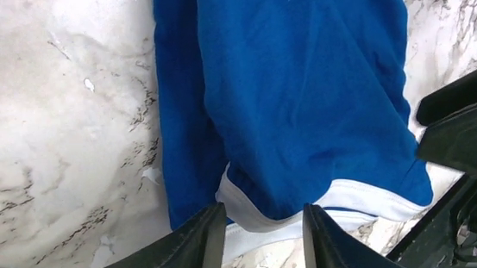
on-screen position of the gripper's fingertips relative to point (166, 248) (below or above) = Above.
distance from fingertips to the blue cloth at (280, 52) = 7.4 centimeters.
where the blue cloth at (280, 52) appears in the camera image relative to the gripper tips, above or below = Above.
